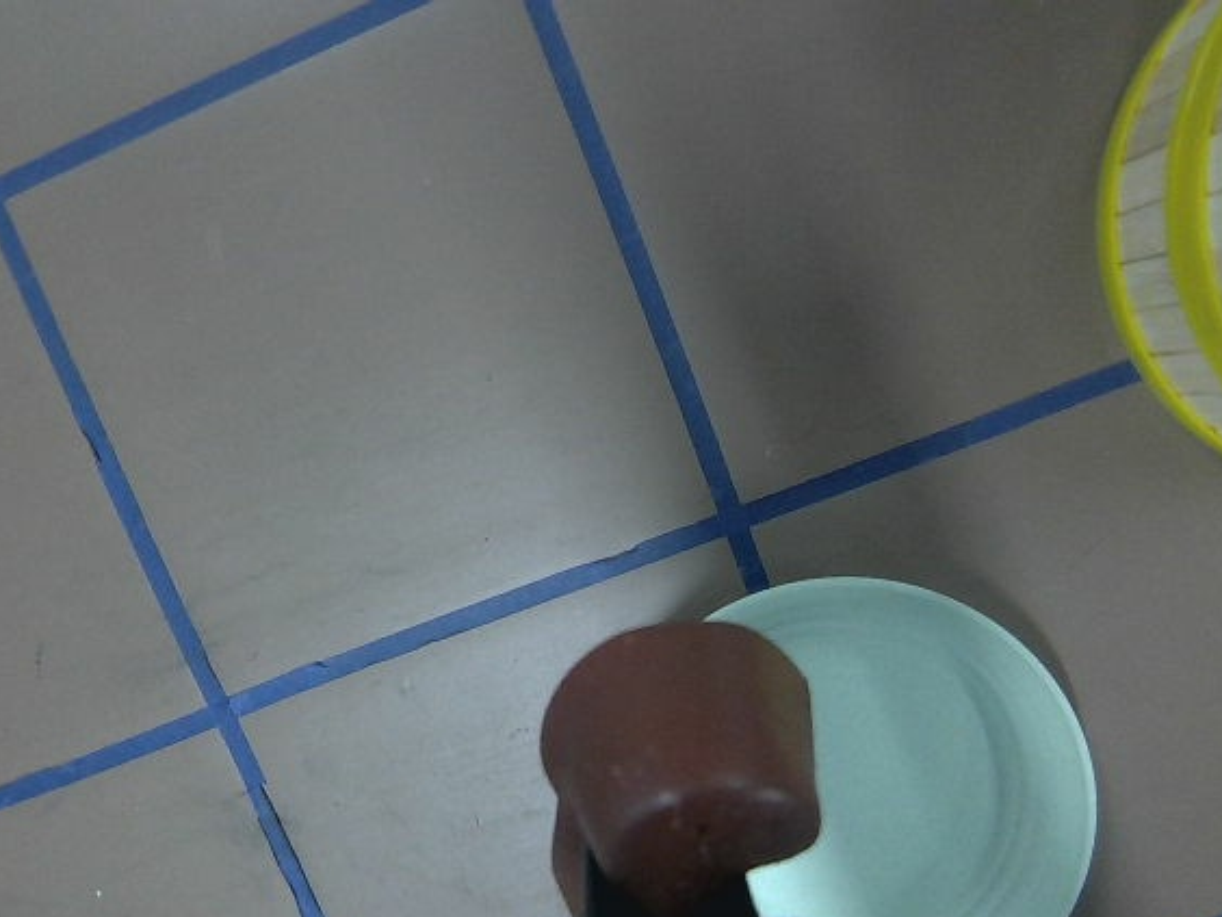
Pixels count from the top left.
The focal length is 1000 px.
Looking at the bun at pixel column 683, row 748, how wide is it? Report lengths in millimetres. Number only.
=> 41
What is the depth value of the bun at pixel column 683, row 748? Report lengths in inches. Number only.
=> 5.5
